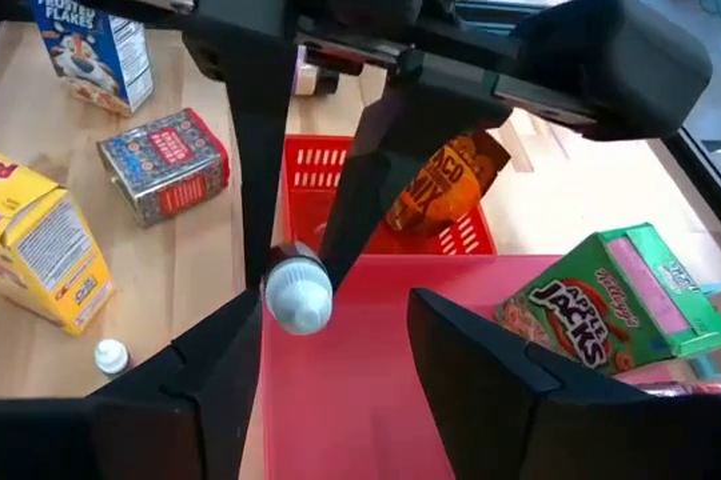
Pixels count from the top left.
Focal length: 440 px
Moving straight along its axis, the tool tip reaches the level of the orange packet after 224 millimeters.
To point straight at the blue-topped box near x=92, y=54, the robot's hand shifts in its camera picture up.
Your fingertips get to the green box near x=606, y=315 if you move the hand 162 millimeters to the right, 73 millimeters down and 120 millimeters forward.
The separation between the fingertips and the yellow box near x=0, y=228 measures 172 millimeters.
With respect to the fingers, the blue-topped box near x=92, y=54 is located on the left.
The gap from the gripper tips to the slotted red tray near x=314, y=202 is around 275 millimeters.
The z-distance from the camera to the blue-topped box near x=92, y=54 is 354 millimeters.
